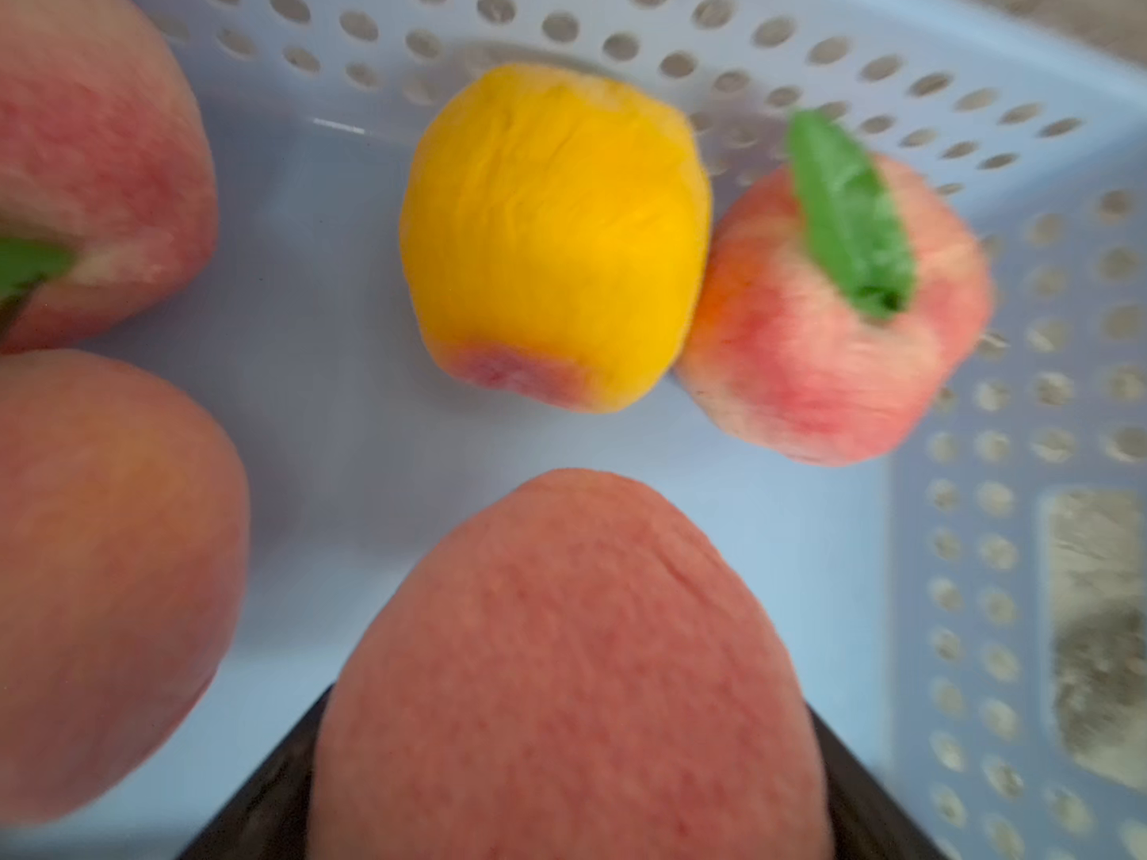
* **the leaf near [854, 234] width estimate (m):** 0.018
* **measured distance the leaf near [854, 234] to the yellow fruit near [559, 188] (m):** 0.066
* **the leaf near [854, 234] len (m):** 0.047
